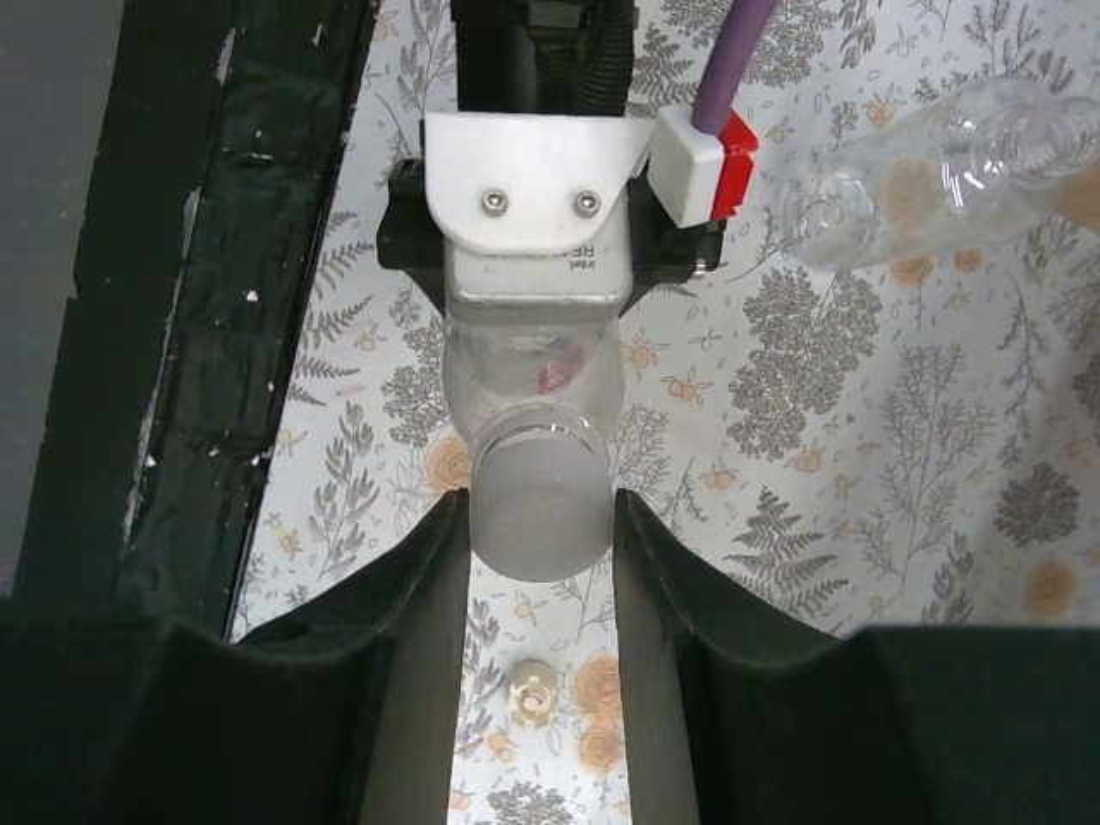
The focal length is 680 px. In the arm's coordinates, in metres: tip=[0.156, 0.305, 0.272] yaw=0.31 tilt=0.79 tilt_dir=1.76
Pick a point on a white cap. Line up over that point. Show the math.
White cap: at (540, 485)
Going straight down, the gripper lands at: (544, 506)
Error right in the image ≈ -0.001 m
Error up in the image ≈ 0.006 m
Image right, in the arm's axes = (cos(yaw), sin(yaw)) = (cos(0.31), sin(0.31)) = (0.952, 0.305)
Image up, in the arm's axes = (-sin(yaw), cos(yaw)) = (-0.305, 0.952)
Move = error right · image right + error up · image up = -0.001 · (0.952, 0.305) + 0.006 · (-0.305, 0.952) = (-0.003, 0.005) m
Target = tip + move = (0.156, 0.305) + (-0.003, 0.005) = (0.153, 0.310) m
Distance to move = √((-0.003)² + 0.005²) = 0.006 m
Lined up before the move (within 0.02 m)? 0.006 < 0.02, so yes
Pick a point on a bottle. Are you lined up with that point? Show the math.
Bottle: at (971, 171)
Going straight down, the gripper lands at: (544, 506)
Error right in the image ≈ 0.186 m
Error up in the image ≈ 0.107 m
Image right, in the arm's axes = (cos(yaw), sin(yaw)) = (cos(0.31), sin(0.31)) = (0.952, 0.305)
Image up, in the arm's axes = (-sin(yaw), cos(yaw)) = (-0.305, 0.952)
Move = error right · image right + error up · image up = 0.186 · (0.952, 0.305) + 0.107 · (-0.305, 0.952) = (0.144, 0.159) m
Target = tip + move = (0.156, 0.305) + (0.144, 0.159) = (0.300, 0.464) m
Distance to move = √(0.144² + 0.159²) = 0.215 m
Lined up (within 0.02 m)? 0.215 ≥ 0.02, so no
